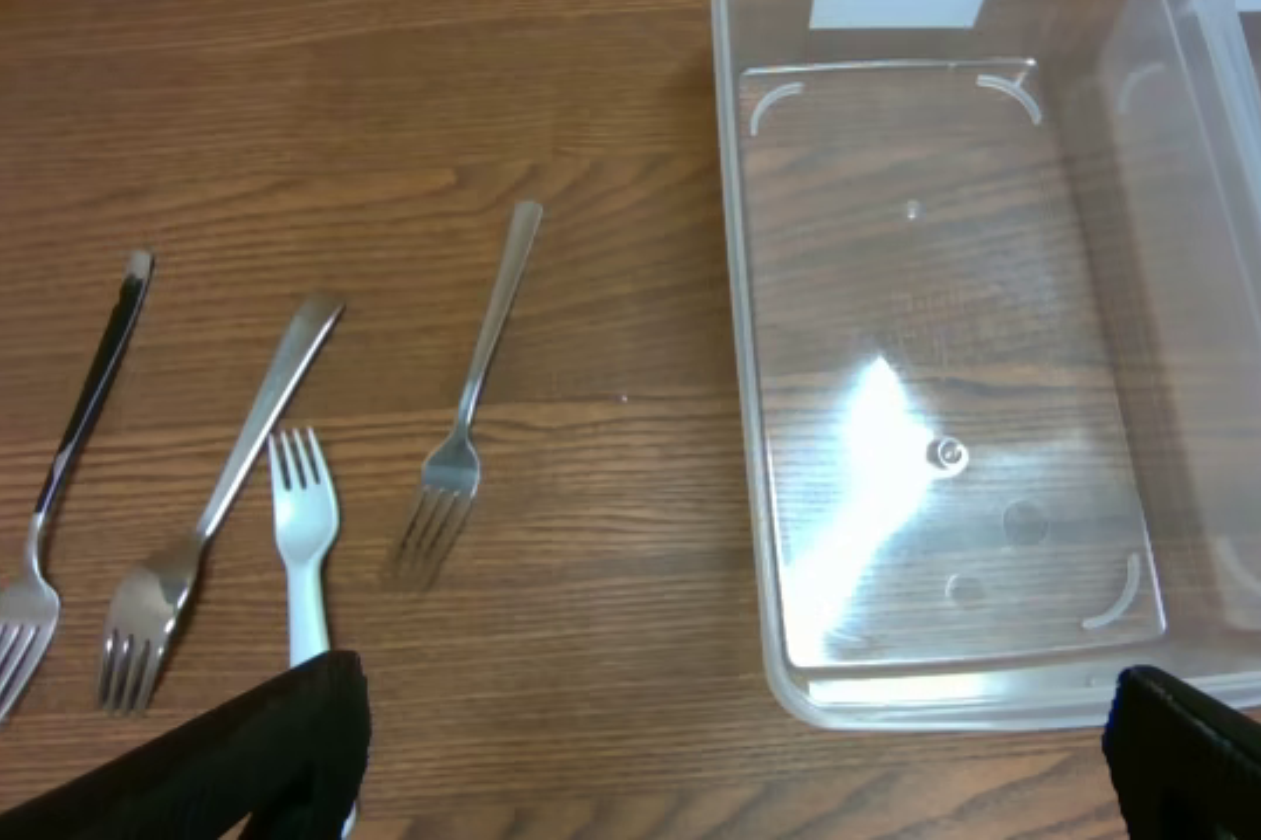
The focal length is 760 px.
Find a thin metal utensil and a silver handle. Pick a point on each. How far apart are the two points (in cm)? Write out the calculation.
Thin metal utensil: at (450, 469), depth ≈ 31.9 cm
Silver handle: at (321, 310), depth ≈ 33.8 cm
Offset across the image ≈ 9.5 cm
Depth offset = 33.8 - 31.9 = 1.9 cm
Straight-line distance = √(offset across the image² + depth offset²) = √(9.5² + 1.9²) = 9.7 cm
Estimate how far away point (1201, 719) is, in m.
0.077
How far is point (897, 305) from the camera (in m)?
0.348
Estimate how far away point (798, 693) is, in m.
0.215
